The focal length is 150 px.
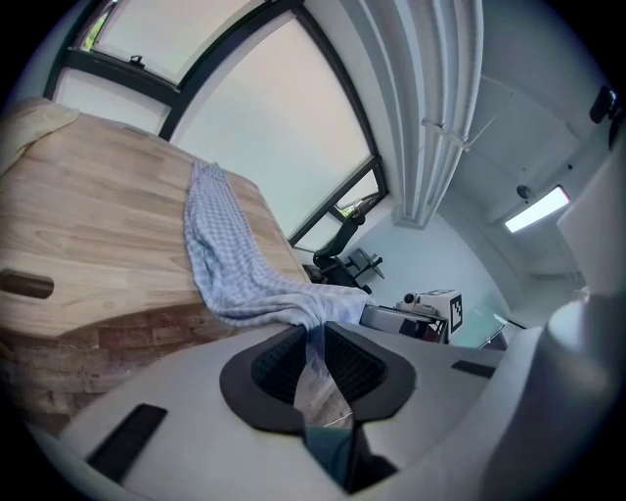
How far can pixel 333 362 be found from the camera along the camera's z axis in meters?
0.094

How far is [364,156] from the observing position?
1.553 meters

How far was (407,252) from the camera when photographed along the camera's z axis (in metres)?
2.833

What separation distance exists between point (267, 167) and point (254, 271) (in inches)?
44.62

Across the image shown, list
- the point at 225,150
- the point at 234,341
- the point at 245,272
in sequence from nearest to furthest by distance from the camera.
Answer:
the point at 234,341, the point at 245,272, the point at 225,150

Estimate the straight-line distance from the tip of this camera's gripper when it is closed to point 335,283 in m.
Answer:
1.553

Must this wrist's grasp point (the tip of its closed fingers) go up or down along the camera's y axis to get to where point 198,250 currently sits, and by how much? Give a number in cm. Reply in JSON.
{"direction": "up", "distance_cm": 5.3}

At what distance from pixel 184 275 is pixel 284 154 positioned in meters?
1.242

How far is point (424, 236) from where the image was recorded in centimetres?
271.5

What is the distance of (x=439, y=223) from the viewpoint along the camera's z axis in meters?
2.573

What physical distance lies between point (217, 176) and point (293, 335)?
2.289 ft

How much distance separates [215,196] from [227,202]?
0.045 metres

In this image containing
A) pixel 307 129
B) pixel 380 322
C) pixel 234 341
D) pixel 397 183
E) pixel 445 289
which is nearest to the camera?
pixel 234 341

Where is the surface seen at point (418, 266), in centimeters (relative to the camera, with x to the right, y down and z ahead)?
(213.7, 32.4, 266.8)

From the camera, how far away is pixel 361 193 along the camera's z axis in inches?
89.22

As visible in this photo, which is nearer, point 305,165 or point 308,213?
point 305,165

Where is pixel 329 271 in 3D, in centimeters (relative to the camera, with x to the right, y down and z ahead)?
(16.3, 22.3, 158.1)

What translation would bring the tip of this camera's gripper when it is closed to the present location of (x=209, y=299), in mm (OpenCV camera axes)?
(-188, 32, 109)

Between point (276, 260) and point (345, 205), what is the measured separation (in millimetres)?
2100

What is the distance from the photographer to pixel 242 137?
2.734ft

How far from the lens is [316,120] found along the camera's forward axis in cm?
98.6

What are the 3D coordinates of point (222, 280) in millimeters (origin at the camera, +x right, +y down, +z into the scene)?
(-180, 58, 262)

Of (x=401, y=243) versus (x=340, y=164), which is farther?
(x=401, y=243)

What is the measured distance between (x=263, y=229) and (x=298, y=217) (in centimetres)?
134.7

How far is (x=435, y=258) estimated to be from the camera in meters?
2.509

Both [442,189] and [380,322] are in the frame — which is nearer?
[380,322]

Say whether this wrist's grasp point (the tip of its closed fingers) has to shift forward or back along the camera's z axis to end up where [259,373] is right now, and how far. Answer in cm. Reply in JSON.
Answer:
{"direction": "back", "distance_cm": 5.2}
